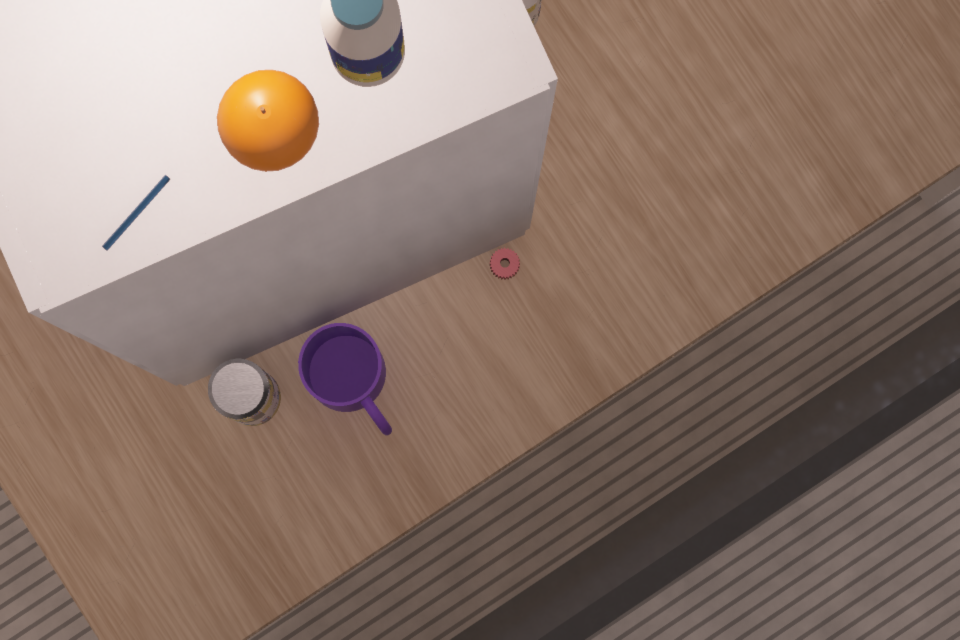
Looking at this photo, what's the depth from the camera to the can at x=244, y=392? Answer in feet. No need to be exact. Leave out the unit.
6
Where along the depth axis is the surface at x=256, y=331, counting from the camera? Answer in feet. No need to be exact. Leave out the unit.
6
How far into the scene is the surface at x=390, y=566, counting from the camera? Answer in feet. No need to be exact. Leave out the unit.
9
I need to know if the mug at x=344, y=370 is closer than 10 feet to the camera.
Yes.
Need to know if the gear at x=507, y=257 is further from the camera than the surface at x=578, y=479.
No.
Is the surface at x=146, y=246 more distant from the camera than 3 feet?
Yes.
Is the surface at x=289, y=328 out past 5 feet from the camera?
Yes.
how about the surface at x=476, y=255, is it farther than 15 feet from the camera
No.
